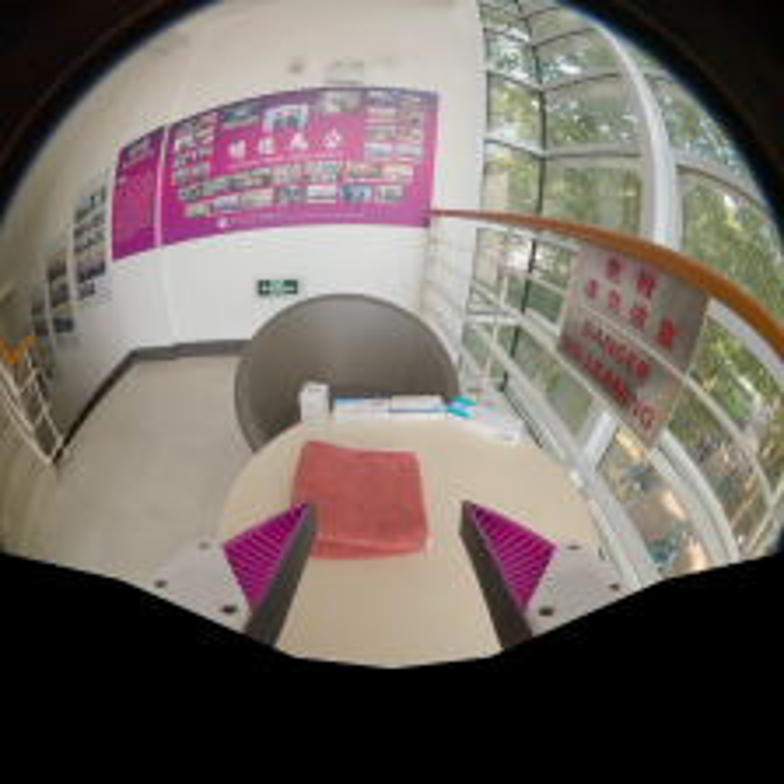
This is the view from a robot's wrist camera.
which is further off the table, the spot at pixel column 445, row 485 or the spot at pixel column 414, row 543 The spot at pixel column 414, row 543.
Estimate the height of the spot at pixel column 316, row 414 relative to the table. 1.5 inches.
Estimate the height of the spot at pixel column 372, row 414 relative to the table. 0.7 inches.
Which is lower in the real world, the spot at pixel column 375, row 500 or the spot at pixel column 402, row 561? The spot at pixel column 402, row 561.
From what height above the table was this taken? 14.8 inches.
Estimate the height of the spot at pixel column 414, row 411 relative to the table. 0.8 inches.
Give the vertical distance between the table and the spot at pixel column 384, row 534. 1.6 inches.
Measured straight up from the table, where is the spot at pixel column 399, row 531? 1.7 inches.
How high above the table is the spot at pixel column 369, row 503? 1.7 inches.
